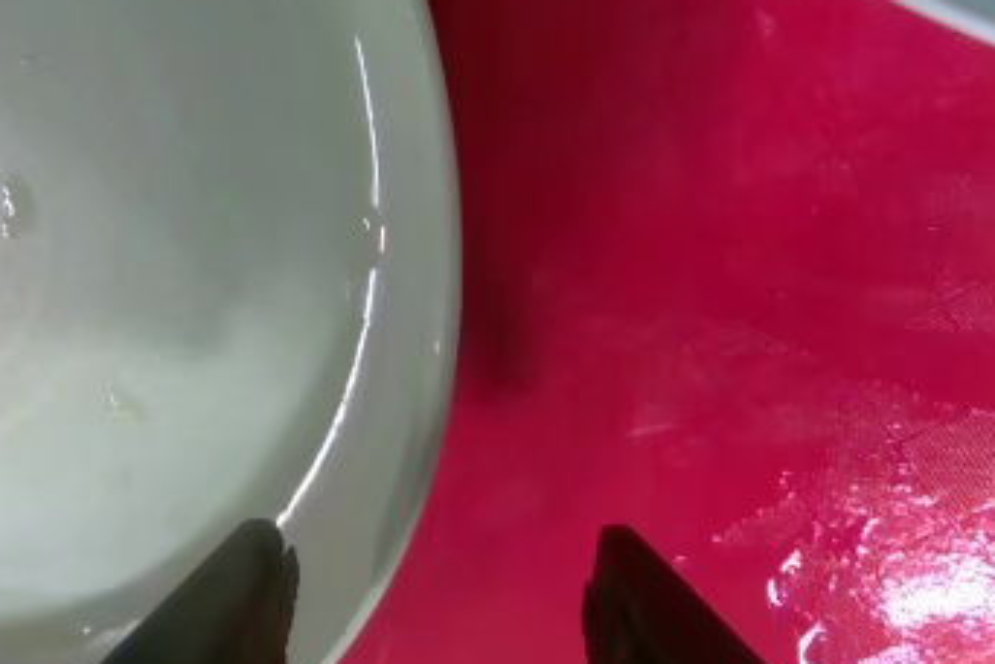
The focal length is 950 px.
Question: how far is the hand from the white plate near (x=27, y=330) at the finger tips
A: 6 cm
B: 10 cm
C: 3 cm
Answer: A

